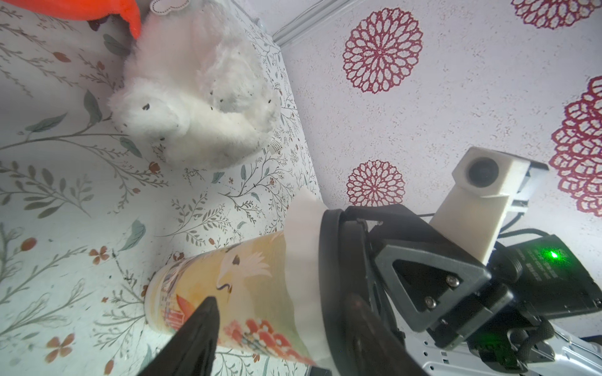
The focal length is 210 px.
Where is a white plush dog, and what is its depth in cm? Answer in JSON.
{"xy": [185, 96], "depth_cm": 18.0}
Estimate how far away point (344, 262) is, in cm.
10.3
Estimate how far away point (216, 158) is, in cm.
22.3
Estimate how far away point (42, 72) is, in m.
0.16
